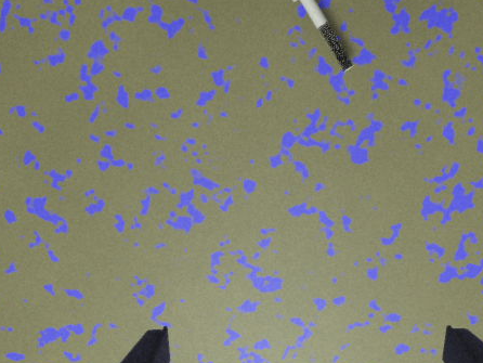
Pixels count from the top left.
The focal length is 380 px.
Determine if the bolt is positioned left of the end effector. Return a boolean.
false

Depth reading at the spot at pixel (296, 320)? Answer in cm.
22.0 cm

Operator check: the spot at pixel (350, 85) left or right of TCP?
right

Is the bolt beyond where the jaws end up after a 6.5 cm advance along their pointing direction? Return a boolean.
true

How far in front of the end effector tip, along its axis, is the spot at pixel (350, 85)? Answer in cm.
10.7 cm

